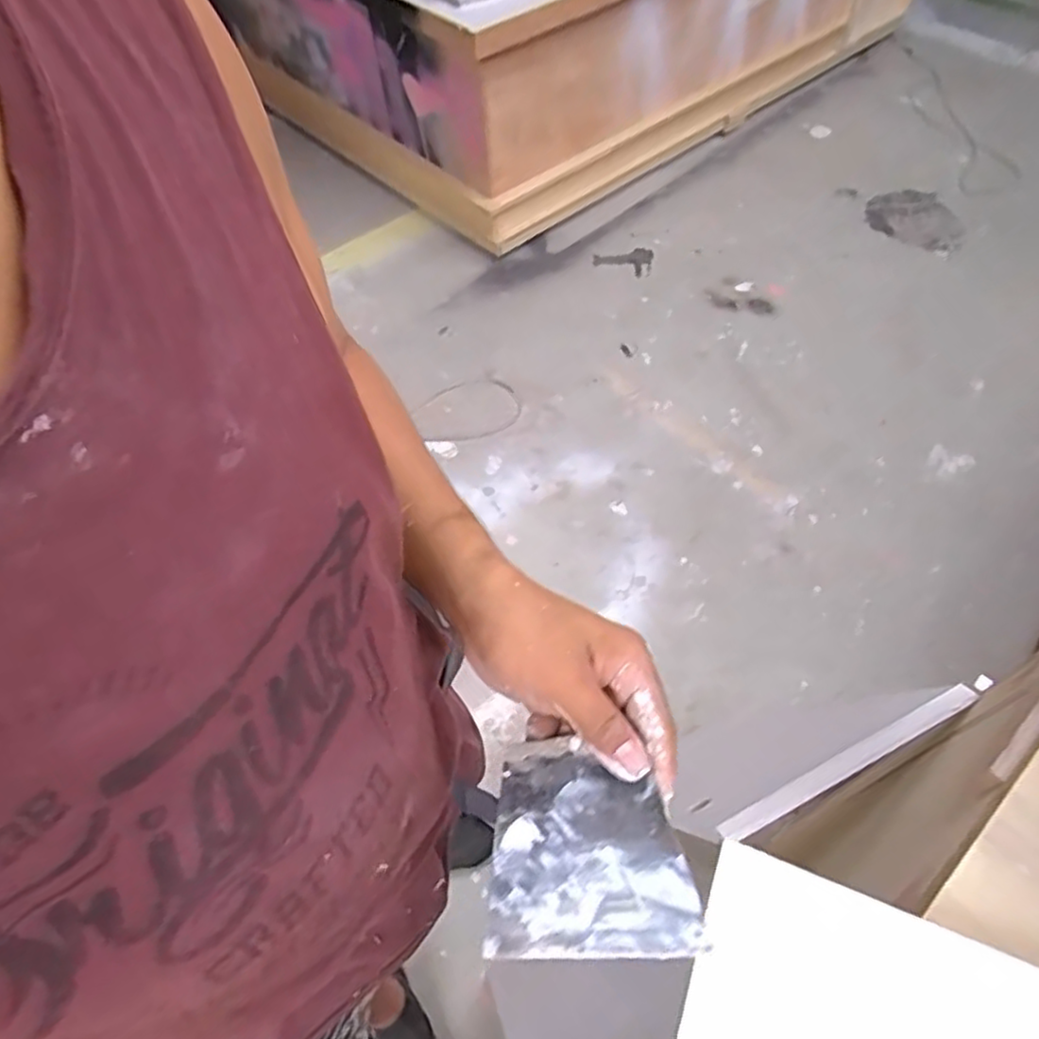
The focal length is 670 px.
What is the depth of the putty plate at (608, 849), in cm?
33.5
